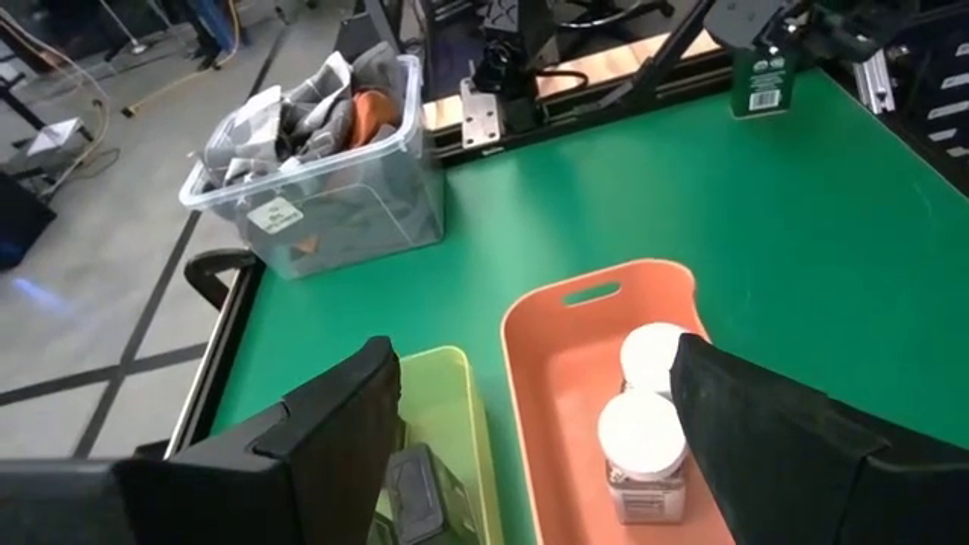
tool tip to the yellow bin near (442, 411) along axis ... 26 cm
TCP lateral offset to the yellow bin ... 5 cm to the left
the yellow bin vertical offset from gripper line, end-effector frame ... 20 cm down
